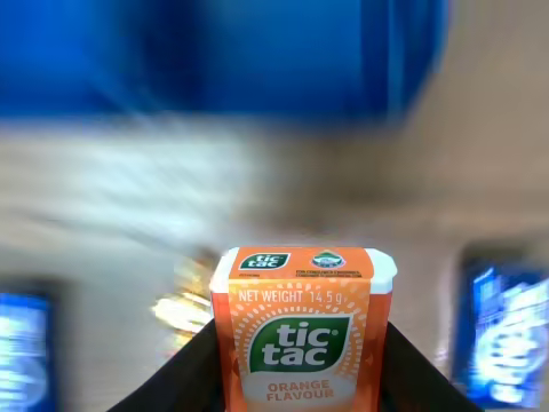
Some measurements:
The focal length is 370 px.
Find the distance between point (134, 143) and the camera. ~18 cm
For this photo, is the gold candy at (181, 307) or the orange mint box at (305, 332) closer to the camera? The orange mint box
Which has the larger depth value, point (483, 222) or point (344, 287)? Point (483, 222)
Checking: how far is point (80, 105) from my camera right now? ~18 cm
